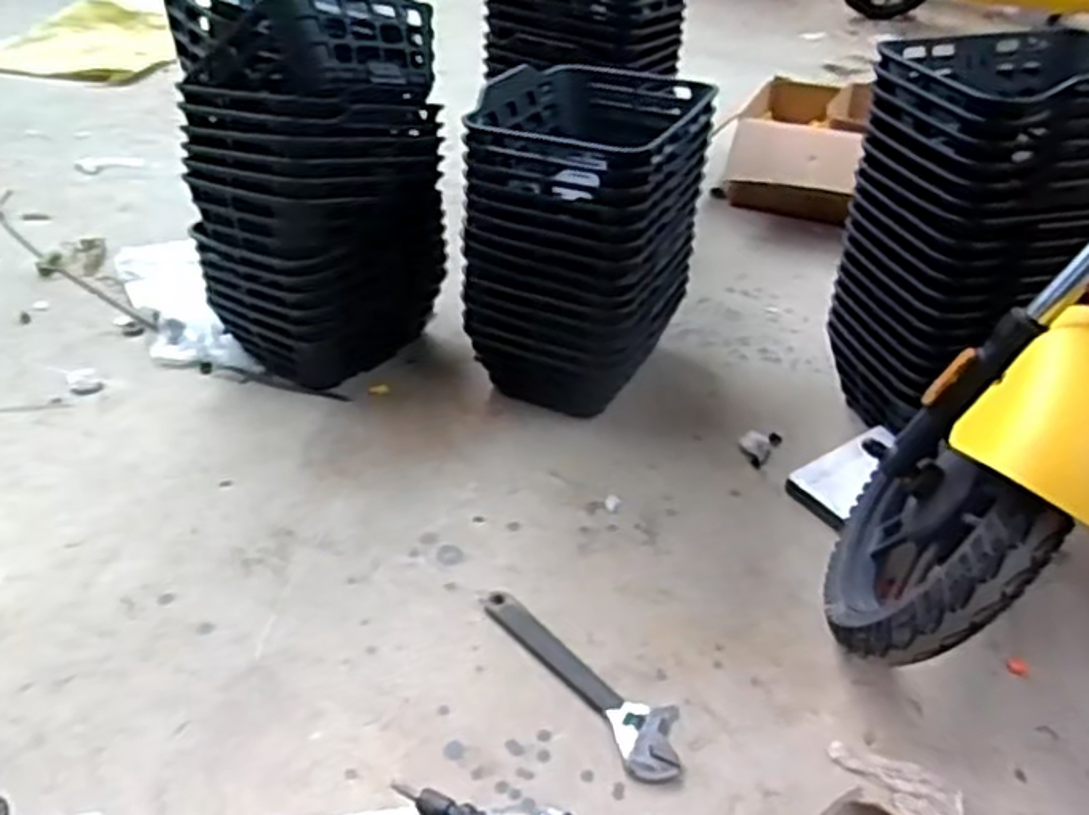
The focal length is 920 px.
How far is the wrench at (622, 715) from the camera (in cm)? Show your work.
Edge pixels: (505, 591), (670, 780)
Actual size across the view ≈ 27.4 cm
Size in pixels = √((670 - 505)² + (780 - 591)²) = 251 px
Distance from the camera = focal length × actual size / size in pixels = 920 × 27.4 / 251 = 100.4 cm
